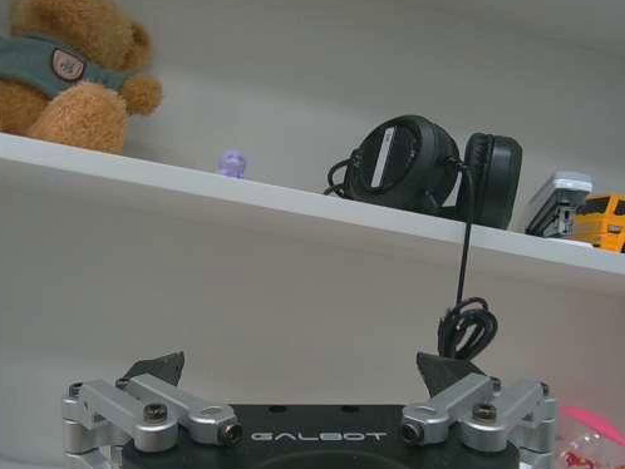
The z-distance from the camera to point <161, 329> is 0.575 m.
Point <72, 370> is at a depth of 0.550 m.
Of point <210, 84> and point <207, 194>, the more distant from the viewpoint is point <210, 84>.
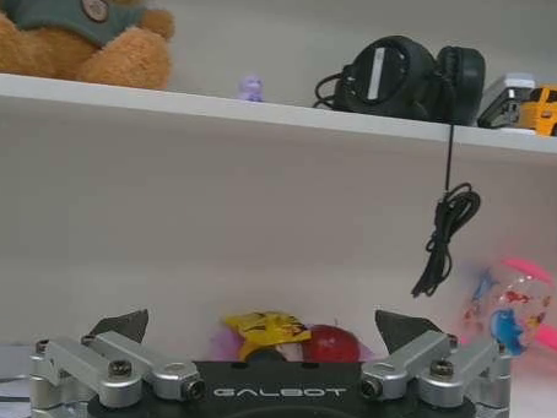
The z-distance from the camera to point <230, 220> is 0.690 m.
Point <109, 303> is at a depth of 0.648 m.
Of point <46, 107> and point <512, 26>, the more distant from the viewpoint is point <512, 26>.
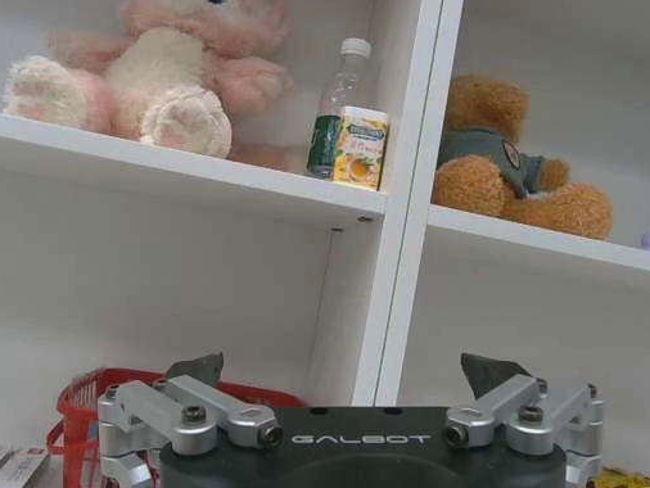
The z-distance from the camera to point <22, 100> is 0.413 m.
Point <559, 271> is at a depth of 0.630 m.
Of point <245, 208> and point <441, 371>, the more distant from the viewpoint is point <441, 371>.
